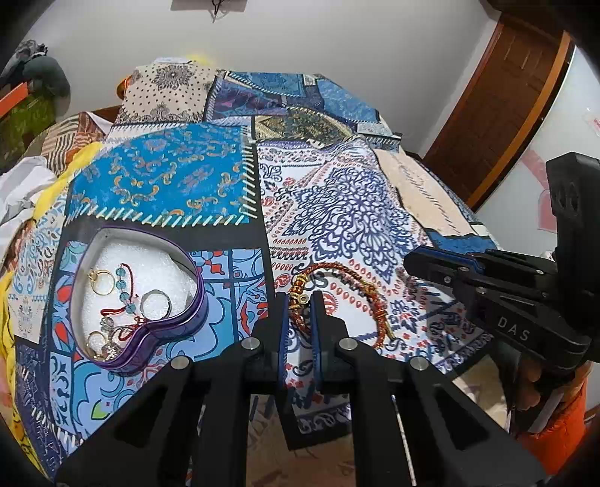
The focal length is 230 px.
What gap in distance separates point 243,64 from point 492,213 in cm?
164.1

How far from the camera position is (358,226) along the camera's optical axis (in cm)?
18.1

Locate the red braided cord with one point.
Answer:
(375, 295)

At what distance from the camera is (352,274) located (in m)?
0.15

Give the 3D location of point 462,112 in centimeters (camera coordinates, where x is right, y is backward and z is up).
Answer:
(141.7, -140.5, 113.0)

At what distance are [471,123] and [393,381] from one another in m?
2.16

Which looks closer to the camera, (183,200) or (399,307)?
(399,307)

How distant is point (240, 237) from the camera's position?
198mm

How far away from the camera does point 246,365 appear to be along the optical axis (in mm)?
70

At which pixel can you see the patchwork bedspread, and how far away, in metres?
(337,195), 0.204 metres

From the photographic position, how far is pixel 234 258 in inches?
7.17

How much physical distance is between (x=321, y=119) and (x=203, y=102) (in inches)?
11.08

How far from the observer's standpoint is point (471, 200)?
1025mm

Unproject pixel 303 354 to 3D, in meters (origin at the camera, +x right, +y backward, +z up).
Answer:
(0.001, -0.111, -0.060)

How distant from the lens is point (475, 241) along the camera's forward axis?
0.25 m

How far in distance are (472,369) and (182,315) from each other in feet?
0.61

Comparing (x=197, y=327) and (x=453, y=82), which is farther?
(x=453, y=82)

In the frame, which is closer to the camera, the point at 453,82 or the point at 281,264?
the point at 281,264

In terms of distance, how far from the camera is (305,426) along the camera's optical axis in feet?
0.26
